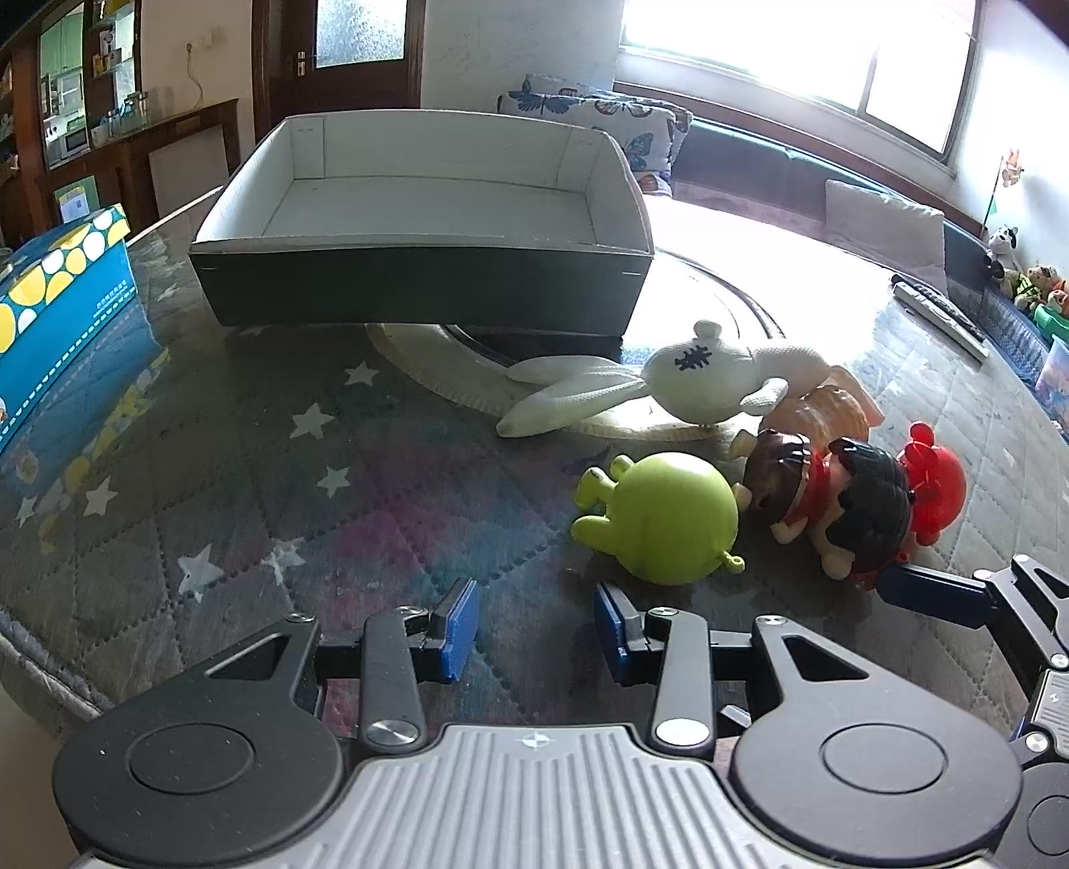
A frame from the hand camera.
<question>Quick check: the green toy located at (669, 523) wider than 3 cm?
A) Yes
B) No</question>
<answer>A) Yes</answer>
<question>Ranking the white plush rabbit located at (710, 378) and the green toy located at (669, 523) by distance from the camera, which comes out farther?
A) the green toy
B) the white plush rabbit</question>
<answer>B) the white plush rabbit</answer>
